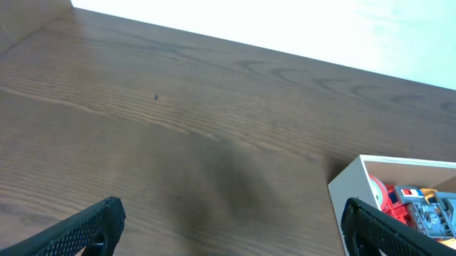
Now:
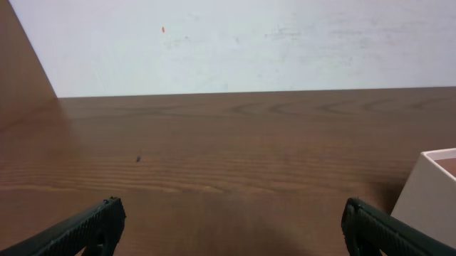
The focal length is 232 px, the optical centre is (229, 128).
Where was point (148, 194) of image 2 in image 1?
[165, 131]
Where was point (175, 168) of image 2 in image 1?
[186, 112]
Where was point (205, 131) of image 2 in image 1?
[214, 82]
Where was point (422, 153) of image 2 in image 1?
[360, 156]
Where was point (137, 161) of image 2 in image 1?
[156, 99]
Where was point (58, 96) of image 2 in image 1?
[74, 5]
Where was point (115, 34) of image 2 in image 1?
out of view
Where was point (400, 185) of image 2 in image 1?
[347, 163]
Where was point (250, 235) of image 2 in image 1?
[234, 176]
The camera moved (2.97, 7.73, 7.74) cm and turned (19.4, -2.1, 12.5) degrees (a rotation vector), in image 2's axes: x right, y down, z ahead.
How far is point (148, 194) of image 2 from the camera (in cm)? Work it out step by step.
In image 1: (165, 131)
Lens distortion: small
With the camera's turn undone = (165, 131) rotated by (-19.4, 2.1, -12.5) degrees = (181, 226)
Parallax in x = 181 - 148 = 33 px
Pixels from centre = 181 - 229 = -48 px
Depth = (focal length * move right - pixels from centre * move ahead) / parallax = (232 * 2.97 - (-48) * 7.74) / 33 = (689.04 - (-371.52)) / 33 = 1060.56 / 33 = 32.1 cm
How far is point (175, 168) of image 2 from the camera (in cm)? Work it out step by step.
In image 1: (186, 112)
Lens distortion: small
With the camera's turn undone = (186, 112) rotated by (-19.4, 2.1, -12.5) degrees = (199, 201)
Parallax in y = 201 - 168 = 33 px
Pixels from centre = 201 - 128 = 73 px
Depth = (focal length * move down - pixels from centre * move ahead) / parallax = (232 * 7.73 - 73 * 7.74) / 33 = (1793.36 - 565.02) / 33 = 1228.34 / 33 = 37.2 cm
